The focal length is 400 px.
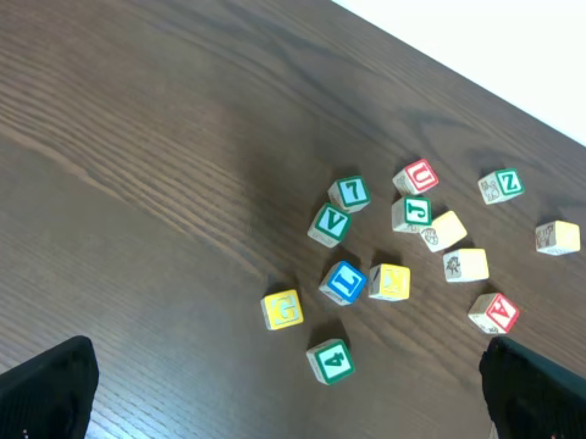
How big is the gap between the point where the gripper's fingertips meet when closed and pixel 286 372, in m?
0.294

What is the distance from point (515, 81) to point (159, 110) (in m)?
0.419

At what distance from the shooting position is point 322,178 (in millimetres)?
429

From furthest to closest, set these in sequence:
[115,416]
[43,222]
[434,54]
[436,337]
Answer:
[434,54], [436,337], [43,222], [115,416]

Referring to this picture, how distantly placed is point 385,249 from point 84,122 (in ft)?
1.100

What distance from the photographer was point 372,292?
39.0 centimetres

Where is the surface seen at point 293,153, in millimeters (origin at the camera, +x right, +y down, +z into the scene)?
(0, -72, 431)

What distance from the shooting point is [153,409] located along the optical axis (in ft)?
1.110

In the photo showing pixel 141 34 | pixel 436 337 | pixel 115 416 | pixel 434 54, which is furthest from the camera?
pixel 434 54

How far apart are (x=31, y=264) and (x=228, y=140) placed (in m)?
0.220

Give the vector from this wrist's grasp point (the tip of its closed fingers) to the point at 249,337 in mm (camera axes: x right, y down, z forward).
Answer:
(-38, 77, 275)

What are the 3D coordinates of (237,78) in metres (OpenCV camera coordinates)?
(-0.063, -0.158, 0.443)

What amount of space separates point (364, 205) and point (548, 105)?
286 millimetres

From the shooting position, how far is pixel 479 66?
0.487 meters

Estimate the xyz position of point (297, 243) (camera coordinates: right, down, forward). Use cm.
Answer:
(0.4, 2.4, 40.4)

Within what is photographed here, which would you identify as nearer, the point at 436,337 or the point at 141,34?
the point at 436,337

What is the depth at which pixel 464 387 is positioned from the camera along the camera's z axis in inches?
15.63

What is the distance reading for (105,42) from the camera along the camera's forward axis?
1.392 ft

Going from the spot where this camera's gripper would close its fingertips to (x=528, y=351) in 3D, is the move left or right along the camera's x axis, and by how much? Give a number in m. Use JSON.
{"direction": "right", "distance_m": 0.051}

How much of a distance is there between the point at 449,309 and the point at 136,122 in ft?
1.247

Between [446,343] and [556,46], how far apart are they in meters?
0.337

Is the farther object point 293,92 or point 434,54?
point 434,54

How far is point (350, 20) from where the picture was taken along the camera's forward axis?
49.6 centimetres

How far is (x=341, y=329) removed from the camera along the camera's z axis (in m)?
0.389

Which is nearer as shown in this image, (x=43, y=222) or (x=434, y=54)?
(x=43, y=222)

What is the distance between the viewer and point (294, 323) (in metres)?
0.352

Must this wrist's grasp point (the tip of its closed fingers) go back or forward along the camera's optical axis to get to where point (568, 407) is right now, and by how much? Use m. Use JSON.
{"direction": "back", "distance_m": 0.027}
